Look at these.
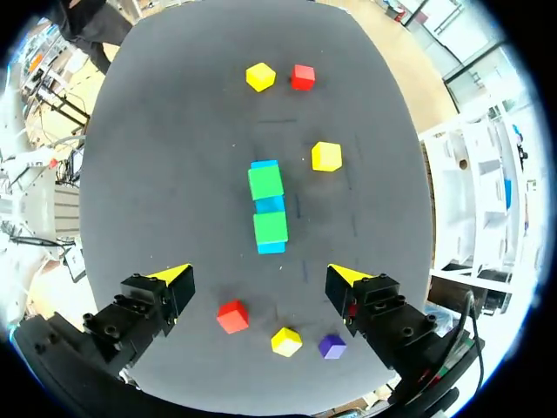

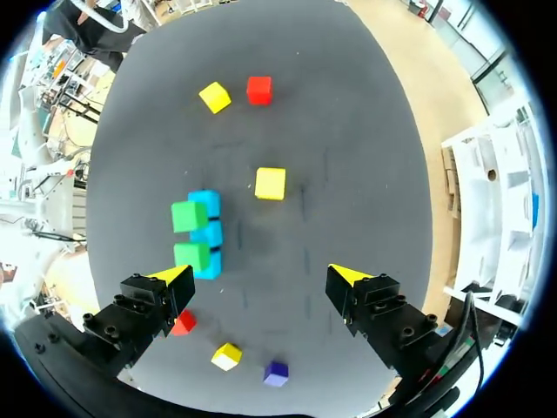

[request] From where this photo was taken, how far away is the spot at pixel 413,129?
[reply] 8.5 inches
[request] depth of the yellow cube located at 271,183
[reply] 7.9 inches
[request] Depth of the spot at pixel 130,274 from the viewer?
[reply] 9.7 inches
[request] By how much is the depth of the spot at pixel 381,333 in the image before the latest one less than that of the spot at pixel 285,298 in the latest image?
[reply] 7.0 inches
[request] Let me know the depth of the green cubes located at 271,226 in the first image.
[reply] 6.9 inches
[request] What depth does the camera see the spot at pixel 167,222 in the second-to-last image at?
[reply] 8.7 inches
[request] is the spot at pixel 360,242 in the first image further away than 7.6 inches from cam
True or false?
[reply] true
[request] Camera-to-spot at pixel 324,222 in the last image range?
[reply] 8.8 inches
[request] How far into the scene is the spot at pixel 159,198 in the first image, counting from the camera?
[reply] 8.7 inches
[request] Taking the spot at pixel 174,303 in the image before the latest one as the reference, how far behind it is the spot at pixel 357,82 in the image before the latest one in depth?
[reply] 7.5 inches
